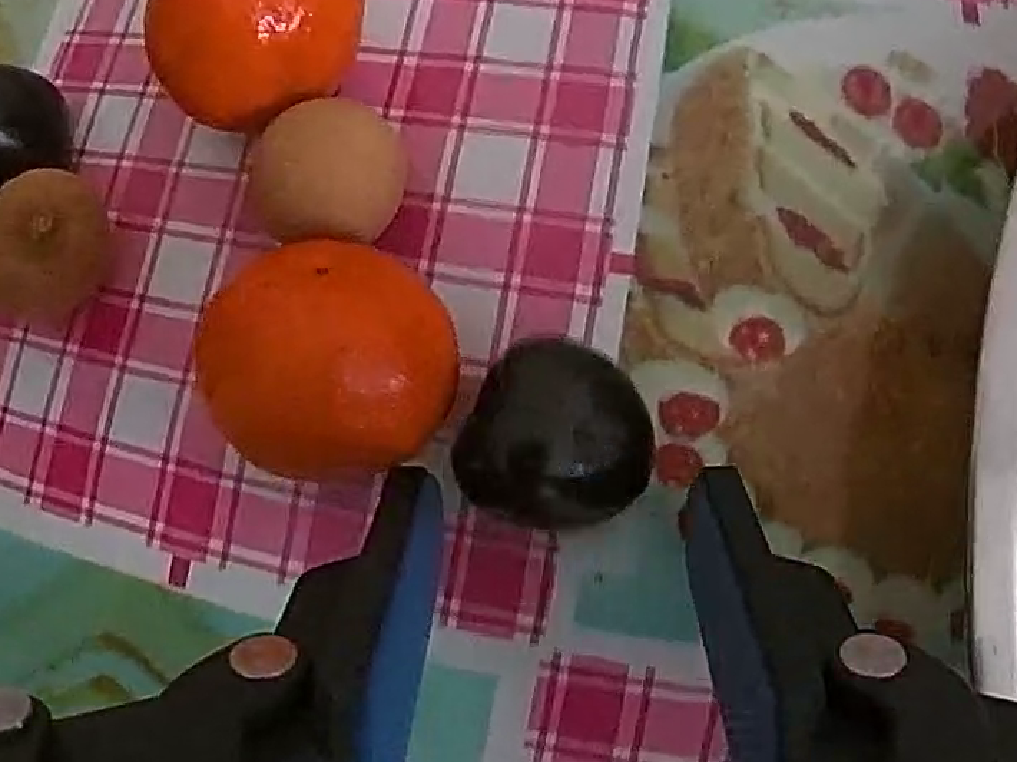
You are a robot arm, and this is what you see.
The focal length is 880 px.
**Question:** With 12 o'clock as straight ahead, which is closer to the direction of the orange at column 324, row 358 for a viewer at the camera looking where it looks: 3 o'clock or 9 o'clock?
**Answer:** 9 o'clock

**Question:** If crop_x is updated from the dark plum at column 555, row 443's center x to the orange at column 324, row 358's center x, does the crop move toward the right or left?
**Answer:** left

